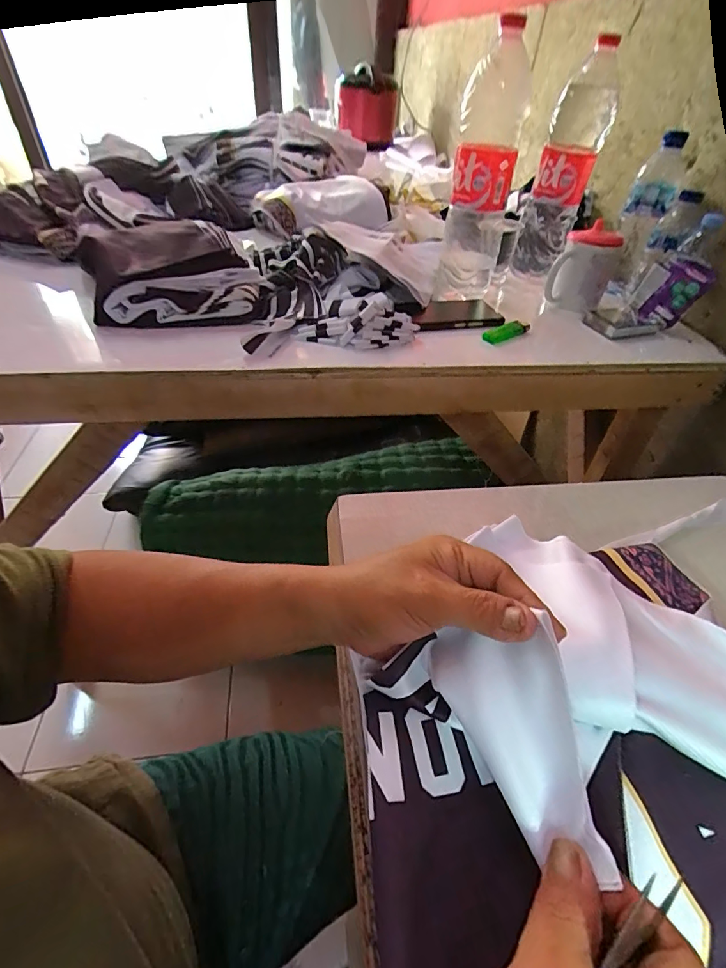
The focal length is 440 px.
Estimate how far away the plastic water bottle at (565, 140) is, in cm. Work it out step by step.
Opposite edges: (615, 34), (522, 275)
Physical size ~ 41.8 cm
Apparent size = sqrt((615 - 522)**2 + (275 - 34)**2) = 258 px
Distance from the camera = focal length * physical size / apparent size = 440 * 41.8 / 258 = 71.3 cm
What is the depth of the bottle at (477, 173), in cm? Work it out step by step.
Opposite edges: (508, 13), (466, 300)
Physical size ~ 40.8 cm
Apparent size = sqrt((508 - 466)**2 + (300 - 13)**2) = 290 px
Distance from the camera = focal length * physical size / apparent size = 440 * 40.8 / 290 = 61.9 cm
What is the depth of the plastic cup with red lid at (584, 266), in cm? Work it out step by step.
Opposite edges: (600, 218), (554, 309)
Physical size ~ 15.8 cm
Apparent size = sqrt((600 - 554)**2 + (309 - 218)**2) = 102 px
Distance from the camera = focal length * physical size / apparent size = 440 * 15.8 / 102 = 68.2 cm
